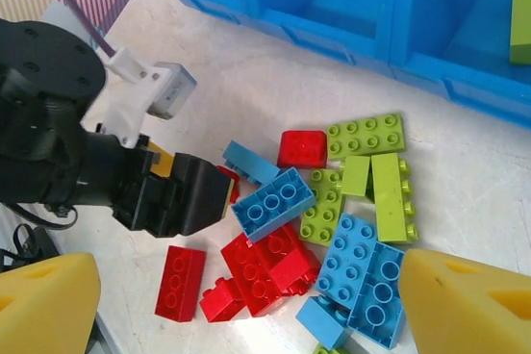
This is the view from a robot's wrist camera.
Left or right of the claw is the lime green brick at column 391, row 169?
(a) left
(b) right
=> b
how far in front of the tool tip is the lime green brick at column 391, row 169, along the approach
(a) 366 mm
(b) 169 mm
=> b
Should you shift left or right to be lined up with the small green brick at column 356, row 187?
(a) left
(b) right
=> b
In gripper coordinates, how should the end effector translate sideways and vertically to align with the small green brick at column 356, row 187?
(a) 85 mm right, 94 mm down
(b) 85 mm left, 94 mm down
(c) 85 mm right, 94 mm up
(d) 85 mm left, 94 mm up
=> a
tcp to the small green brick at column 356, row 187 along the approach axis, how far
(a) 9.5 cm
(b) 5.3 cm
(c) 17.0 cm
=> c
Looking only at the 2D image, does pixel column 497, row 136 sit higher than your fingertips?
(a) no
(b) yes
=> b
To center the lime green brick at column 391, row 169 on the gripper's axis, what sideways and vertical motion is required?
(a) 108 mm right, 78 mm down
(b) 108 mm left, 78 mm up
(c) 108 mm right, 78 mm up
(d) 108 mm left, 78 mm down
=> a
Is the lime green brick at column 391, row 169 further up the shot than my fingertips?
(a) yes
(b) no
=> a
